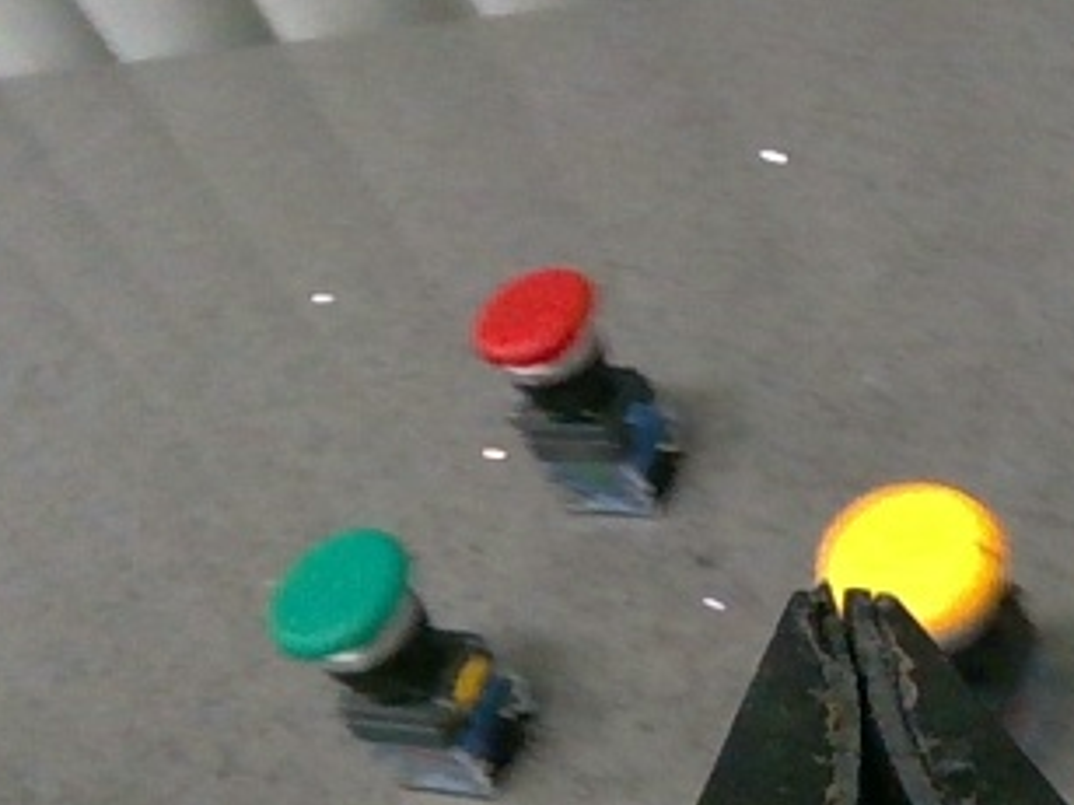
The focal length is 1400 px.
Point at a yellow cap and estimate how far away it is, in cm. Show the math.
Location: (925, 547)
Edges: (837, 515), (1002, 592)
Apparent size = sqrt((1002 - 837)^2 + (592 - 515)^2) = 182 px
Real size ≈ 3.9 cm
Depth = focal length * real size / apparent size = 1400 * 3.9 / 182 = 30.0 cm
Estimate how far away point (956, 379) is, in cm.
44.0
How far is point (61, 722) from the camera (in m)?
0.465
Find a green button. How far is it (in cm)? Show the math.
Location: (341, 593)
Edges: (292, 653), (390, 535)
Apparent size = sqrt((390 - 292)^2 + (653 - 535)^2) = 153 px
Real size ≈ 3.8 cm
Depth = focal length * real size / apparent size = 1400 * 3.8 / 153 = 34.8 cm
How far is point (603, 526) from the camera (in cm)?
44.2
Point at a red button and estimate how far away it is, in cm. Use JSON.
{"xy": [533, 320], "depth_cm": 40.6}
